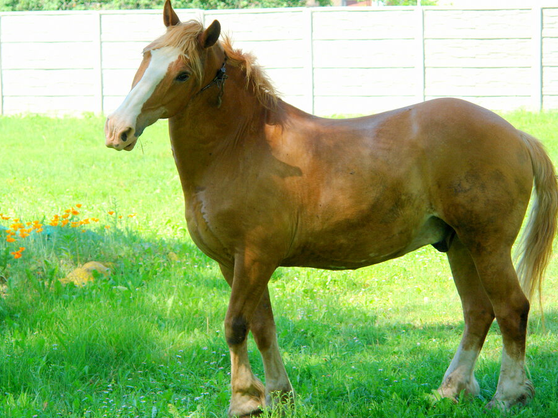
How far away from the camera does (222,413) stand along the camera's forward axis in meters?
3.91

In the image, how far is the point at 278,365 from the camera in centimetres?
388

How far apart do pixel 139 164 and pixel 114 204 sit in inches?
129

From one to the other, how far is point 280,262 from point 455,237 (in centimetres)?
100

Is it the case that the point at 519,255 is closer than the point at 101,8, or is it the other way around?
the point at 519,255

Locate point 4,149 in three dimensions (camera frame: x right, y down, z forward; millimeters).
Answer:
(-4854, -1046, 12457)

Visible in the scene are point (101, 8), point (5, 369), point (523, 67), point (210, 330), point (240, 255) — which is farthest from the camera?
point (101, 8)

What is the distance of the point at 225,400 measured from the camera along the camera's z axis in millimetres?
4083

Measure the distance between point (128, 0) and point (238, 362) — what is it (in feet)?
72.4

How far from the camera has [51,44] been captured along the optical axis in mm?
14967

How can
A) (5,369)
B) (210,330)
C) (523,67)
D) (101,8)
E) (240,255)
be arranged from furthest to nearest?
(101,8) > (523,67) > (210,330) > (5,369) > (240,255)

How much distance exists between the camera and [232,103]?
3614 mm

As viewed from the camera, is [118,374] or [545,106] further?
[545,106]

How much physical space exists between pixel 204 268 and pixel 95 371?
82.4 inches

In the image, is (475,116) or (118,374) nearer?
(475,116)

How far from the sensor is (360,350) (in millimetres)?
4883

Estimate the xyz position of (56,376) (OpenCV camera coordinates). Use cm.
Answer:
(-136, 102, 430)

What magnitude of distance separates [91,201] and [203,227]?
5.84 m

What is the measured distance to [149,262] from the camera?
6.41 metres

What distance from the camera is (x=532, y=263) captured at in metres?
3.98

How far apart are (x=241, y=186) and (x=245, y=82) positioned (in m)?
0.56

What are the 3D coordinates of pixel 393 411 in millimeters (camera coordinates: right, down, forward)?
(610, 1082, 3755)

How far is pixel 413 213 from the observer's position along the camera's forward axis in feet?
11.9
